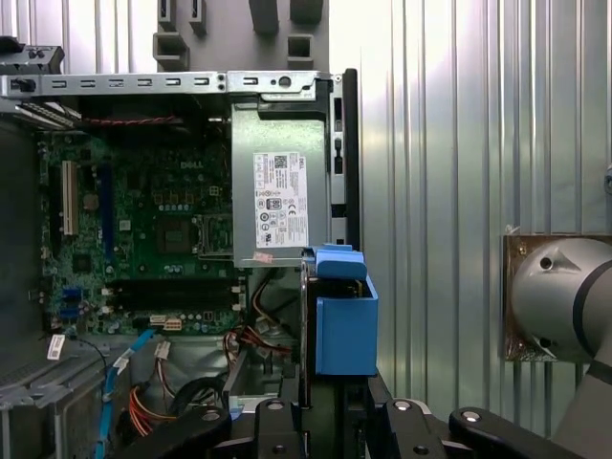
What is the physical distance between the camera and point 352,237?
0.298 m

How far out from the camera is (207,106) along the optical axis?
12.86 inches

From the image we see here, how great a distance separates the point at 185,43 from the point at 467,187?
0.386 m

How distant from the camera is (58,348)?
387mm

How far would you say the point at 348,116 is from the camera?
0.974 ft

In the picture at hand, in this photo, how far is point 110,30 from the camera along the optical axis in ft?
1.489

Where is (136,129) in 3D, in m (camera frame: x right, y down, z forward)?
(-0.147, -0.091, 0.325)

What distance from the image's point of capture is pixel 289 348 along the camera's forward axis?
419 millimetres

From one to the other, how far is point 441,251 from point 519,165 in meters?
0.146

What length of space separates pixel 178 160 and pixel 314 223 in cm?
22.3

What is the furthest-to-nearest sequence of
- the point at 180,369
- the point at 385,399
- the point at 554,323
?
the point at 180,369 → the point at 554,323 → the point at 385,399

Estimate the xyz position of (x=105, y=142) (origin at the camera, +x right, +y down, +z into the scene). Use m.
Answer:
(-0.237, -0.110, 0.444)

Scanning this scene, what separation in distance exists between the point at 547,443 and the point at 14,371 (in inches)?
18.58

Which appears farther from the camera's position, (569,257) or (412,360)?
(412,360)

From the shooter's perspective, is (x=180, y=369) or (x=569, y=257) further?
(x=180, y=369)

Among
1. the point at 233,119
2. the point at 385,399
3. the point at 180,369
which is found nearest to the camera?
the point at 385,399

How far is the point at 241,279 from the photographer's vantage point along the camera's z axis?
443mm

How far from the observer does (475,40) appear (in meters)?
0.466

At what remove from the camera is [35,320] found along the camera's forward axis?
434mm

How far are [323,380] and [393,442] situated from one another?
4.1cm

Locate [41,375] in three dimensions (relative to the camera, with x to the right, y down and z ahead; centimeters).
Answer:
(-26.3, 14.0, 37.1)

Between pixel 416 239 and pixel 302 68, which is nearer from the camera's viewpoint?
pixel 302 68

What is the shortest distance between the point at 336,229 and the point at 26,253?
0.363m
